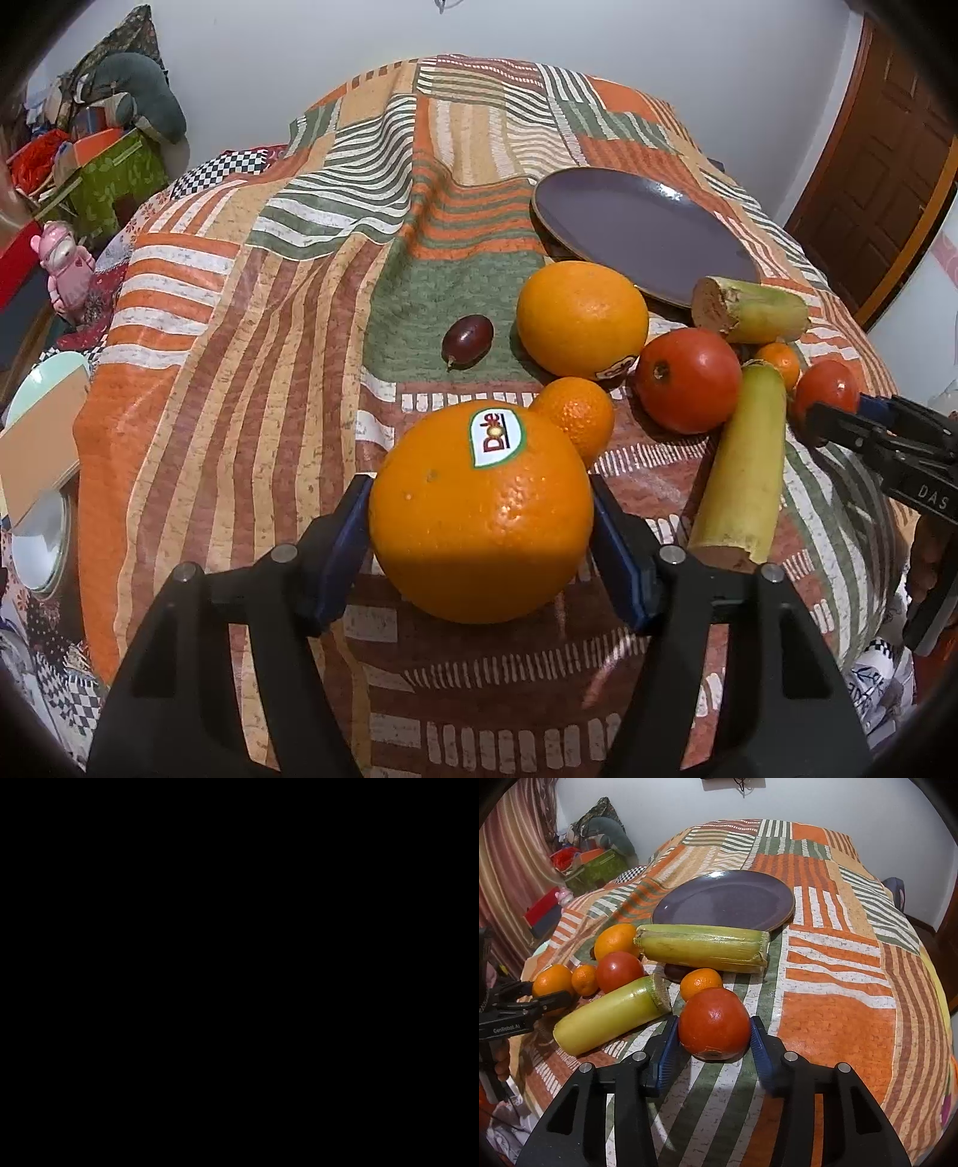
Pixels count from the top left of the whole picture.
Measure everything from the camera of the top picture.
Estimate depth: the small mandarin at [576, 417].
0.127 m

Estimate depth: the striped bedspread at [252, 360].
0.166 m

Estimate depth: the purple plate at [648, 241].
0.253 m

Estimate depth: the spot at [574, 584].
0.108 m

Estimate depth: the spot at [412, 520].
0.083 m

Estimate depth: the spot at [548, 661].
0.091 m

